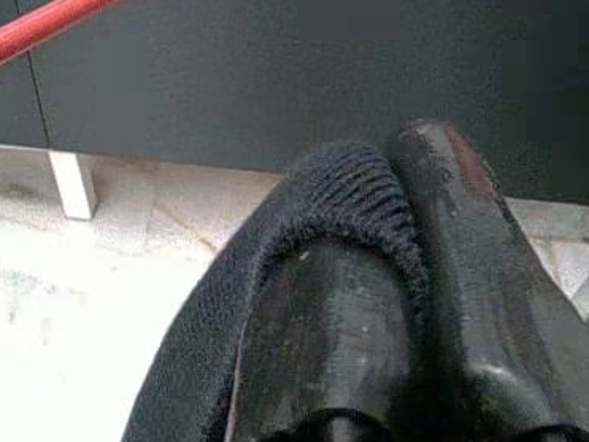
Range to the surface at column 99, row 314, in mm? 899 millimetres
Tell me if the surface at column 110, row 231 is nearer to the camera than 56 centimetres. no
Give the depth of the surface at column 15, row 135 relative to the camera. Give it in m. 0.749 metres
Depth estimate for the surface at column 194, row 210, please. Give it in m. 1.035 metres
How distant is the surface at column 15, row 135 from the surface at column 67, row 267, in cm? 25.7 centimetres
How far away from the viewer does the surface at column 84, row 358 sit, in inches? 33.6 inches
